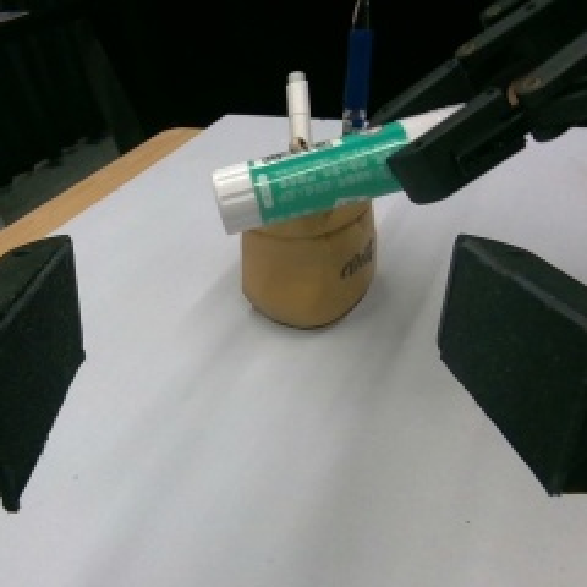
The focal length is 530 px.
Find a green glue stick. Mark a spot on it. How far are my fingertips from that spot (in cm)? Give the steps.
Where the fingertips would meet: at (273, 324), depth ≈ 11.2 cm
Green glue stick: at (284, 187), depth ≈ 18.8 cm
Forward = object depth - fingertip depth = 18.8 - 11.2 = 7.6 cm
Right of the fingertips ≈ 1.1 cm
Down from the fingertips ≈ -4.4 cm
Straight-line distance = √(forward² + right² + down²) = √(7.6² + 1.1² + (-4.4)²) = 8.9 cm
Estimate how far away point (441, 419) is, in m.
0.240
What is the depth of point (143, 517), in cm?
22.6
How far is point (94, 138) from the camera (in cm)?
278.4
